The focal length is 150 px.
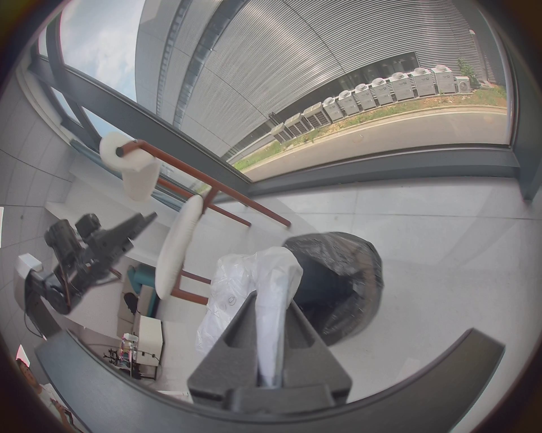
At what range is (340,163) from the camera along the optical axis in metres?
0.561

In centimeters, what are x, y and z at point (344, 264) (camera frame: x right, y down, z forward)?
(12.3, 7.7, 21.9)

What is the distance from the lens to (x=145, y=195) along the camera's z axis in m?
0.564

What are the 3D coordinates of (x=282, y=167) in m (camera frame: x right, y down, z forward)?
(0.066, -0.271, 0.776)

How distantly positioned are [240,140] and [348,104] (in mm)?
522

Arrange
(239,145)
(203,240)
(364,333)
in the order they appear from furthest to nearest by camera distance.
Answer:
1. (203,240)
2. (239,145)
3. (364,333)

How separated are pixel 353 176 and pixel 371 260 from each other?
417 millimetres

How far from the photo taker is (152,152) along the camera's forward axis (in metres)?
0.344

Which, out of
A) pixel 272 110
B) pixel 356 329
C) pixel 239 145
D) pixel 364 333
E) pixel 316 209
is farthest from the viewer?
pixel 239 145

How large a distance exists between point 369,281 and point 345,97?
47.0 cm

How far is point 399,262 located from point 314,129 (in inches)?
20.41

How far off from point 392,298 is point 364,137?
1.681ft

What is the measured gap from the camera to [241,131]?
0.624 meters

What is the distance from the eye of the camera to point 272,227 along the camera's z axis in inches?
30.98

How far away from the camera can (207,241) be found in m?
1.424

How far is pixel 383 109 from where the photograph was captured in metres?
0.295

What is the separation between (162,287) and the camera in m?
0.331

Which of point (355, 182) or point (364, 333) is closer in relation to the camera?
point (364, 333)

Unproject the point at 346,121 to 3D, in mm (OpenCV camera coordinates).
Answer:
(250, -311, 394)

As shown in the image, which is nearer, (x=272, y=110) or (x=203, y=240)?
(x=272, y=110)

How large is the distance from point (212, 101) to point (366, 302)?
2.584 feet

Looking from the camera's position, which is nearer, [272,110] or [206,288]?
[272,110]

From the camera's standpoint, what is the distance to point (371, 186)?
1.558 ft
